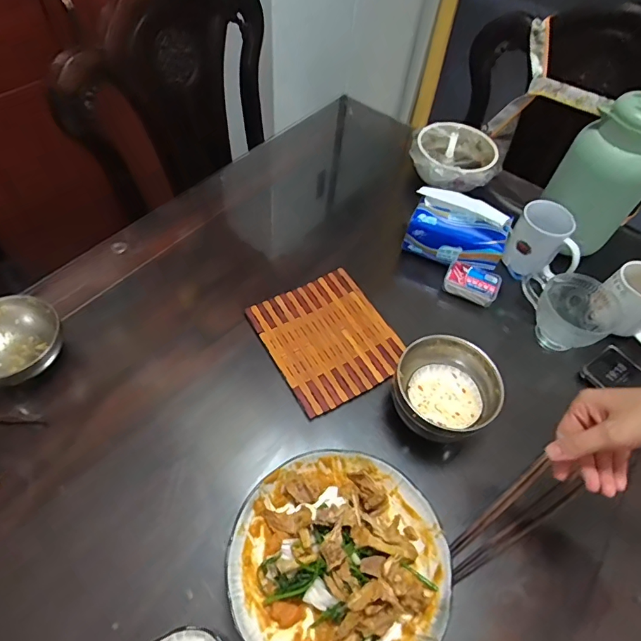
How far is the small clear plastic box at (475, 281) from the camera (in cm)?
72.7
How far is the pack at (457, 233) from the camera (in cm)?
73.5
